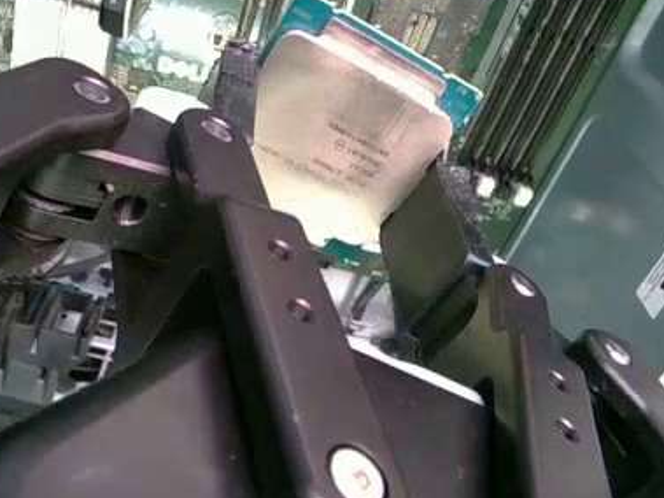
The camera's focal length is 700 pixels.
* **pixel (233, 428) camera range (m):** 0.070
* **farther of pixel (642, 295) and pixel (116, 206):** pixel (642, 295)
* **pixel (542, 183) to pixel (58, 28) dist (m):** 0.249
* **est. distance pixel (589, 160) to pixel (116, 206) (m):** 0.278
